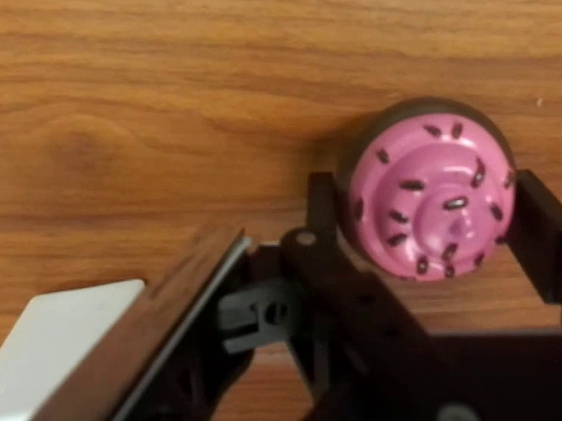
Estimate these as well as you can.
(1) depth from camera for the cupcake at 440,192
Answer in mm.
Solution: 143 millimeters.
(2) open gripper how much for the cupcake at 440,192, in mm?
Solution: 46 millimeters.
